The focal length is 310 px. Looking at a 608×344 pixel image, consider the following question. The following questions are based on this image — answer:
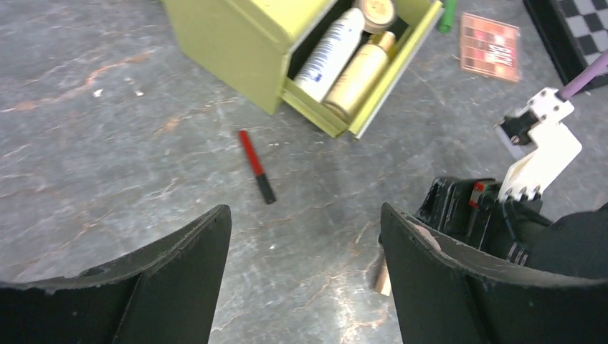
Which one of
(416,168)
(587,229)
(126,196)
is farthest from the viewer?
(416,168)

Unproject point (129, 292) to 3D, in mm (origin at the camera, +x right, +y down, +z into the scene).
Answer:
(-37, 24, 63)

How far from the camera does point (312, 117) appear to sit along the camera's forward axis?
0.40 meters

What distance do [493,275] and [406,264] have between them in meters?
0.05

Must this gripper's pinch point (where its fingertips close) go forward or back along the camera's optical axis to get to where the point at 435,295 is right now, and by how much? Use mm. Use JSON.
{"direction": "back", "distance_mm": 62}

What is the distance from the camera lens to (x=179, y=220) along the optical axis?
0.37m

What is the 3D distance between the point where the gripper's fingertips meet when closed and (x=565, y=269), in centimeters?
13.4

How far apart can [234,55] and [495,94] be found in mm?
415

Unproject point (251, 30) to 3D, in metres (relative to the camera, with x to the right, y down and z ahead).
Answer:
(-0.051, -0.126, 0.272)

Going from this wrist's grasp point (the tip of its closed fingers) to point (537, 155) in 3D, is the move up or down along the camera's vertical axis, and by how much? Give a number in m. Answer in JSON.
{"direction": "up", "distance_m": 0.031}

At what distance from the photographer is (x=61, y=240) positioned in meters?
0.34

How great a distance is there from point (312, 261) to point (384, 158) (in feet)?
0.57

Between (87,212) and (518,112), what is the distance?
0.44 metres

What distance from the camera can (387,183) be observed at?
16.88 inches

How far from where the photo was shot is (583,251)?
15.0cm

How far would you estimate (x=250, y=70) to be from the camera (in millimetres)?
340

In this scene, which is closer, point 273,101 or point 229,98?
point 273,101

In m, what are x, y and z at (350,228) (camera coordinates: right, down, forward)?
(0.055, 0.072, 0.406)

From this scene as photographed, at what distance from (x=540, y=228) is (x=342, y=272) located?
0.23m

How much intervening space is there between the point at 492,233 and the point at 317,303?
0.22 meters

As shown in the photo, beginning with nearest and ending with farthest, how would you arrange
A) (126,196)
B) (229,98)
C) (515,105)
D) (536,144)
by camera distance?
(536,144)
(126,196)
(229,98)
(515,105)

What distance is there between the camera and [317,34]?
433mm

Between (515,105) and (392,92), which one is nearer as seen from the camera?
(392,92)

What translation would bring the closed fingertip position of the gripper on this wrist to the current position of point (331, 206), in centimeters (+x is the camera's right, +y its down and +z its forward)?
(3.2, 2.6, 25.8)

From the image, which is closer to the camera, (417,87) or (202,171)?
(202,171)

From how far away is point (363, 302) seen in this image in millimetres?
390

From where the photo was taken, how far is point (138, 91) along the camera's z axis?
0.39m
